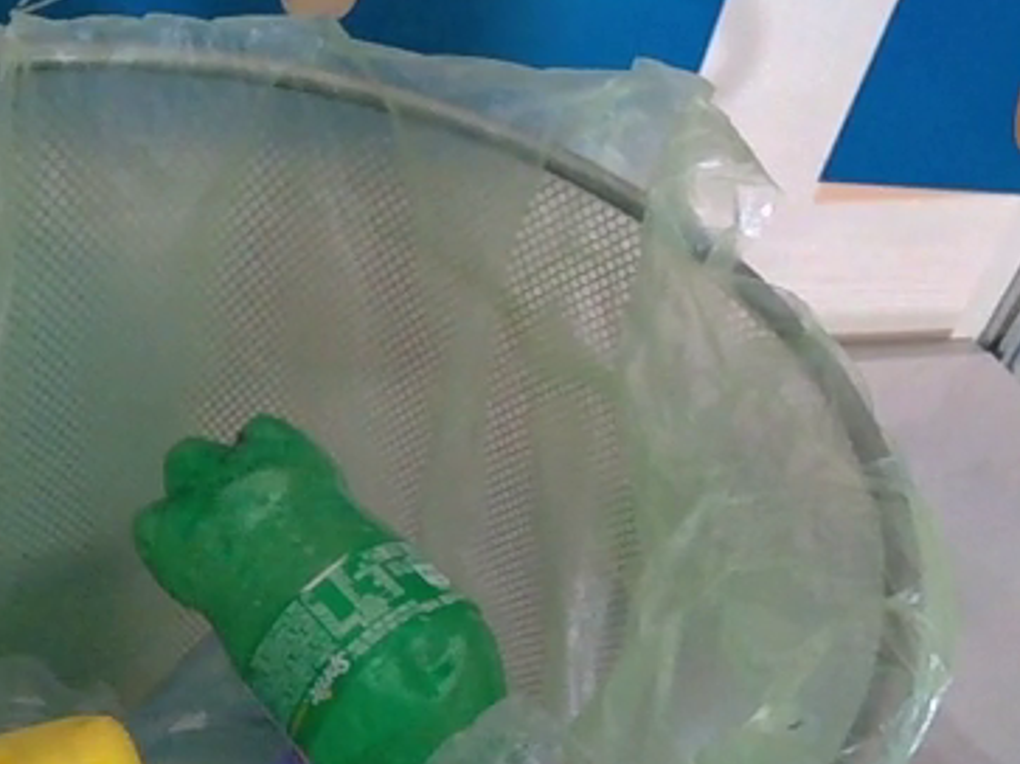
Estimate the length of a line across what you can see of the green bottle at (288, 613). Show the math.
Actual size ≈ 5.5 cm
Edges: (234, 660), (388, 528)
Size in pixels = √((388 - 234)² + (660 - 528)²) = 203 px
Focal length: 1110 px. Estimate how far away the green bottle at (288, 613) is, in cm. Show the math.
Distance = focal length · actual size / size in pixels = 1110 · 5.5 / 203 = 30.1 cm
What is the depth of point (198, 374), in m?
0.323
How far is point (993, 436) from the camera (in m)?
0.819
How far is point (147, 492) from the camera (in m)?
0.335
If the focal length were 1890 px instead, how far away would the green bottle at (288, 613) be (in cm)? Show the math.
Distance = focal length · actual size / size in pixels = 1890 · 5.5 / 203 = 51.2 cm
